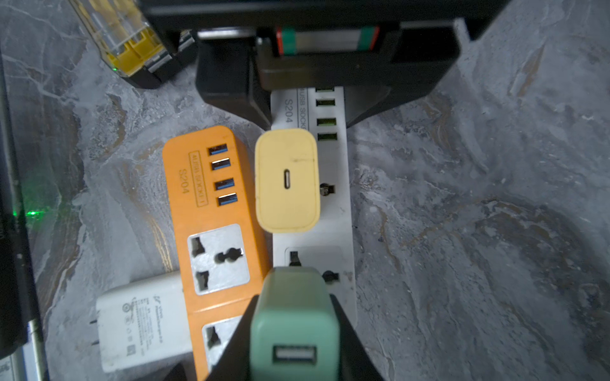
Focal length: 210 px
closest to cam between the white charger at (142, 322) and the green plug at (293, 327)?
The green plug.
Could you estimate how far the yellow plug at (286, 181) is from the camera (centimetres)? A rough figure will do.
About 9 centimetres.
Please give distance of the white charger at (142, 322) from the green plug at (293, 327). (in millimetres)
About 123 millimetres.
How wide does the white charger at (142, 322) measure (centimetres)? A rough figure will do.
About 6 centimetres.
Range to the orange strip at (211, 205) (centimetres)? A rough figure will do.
About 13 centimetres.
